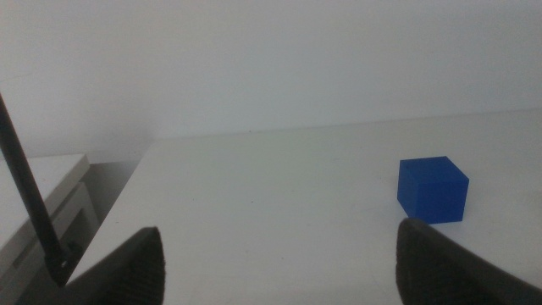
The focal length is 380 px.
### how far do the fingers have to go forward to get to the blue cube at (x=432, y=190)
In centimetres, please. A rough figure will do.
24 centimetres.

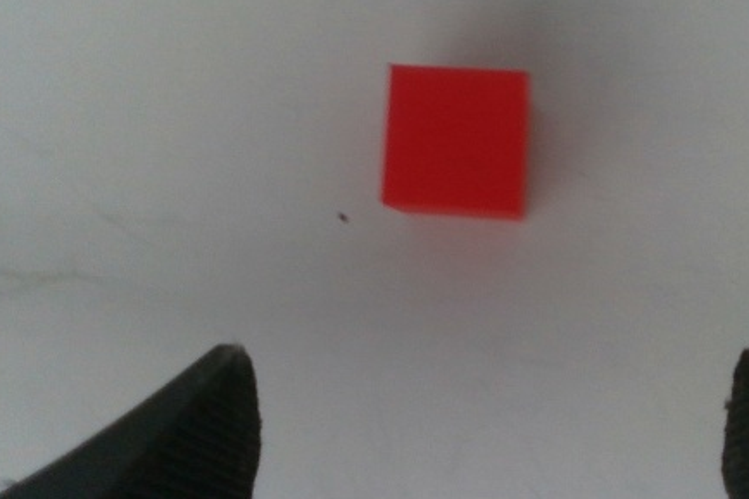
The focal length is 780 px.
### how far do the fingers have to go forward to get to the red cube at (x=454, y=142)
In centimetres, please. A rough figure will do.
17 centimetres.

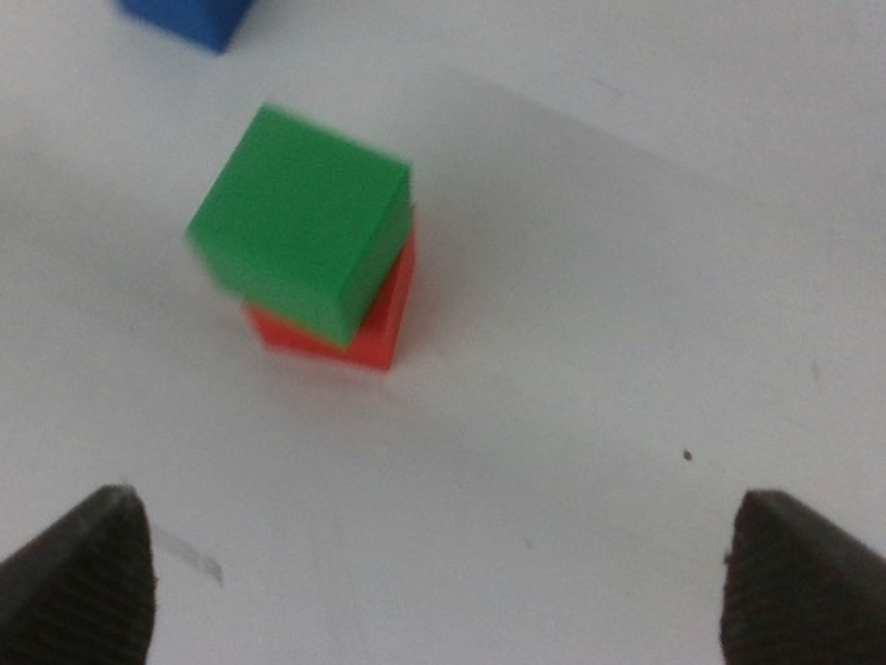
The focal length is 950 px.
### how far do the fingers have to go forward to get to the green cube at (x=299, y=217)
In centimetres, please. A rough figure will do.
18 centimetres.

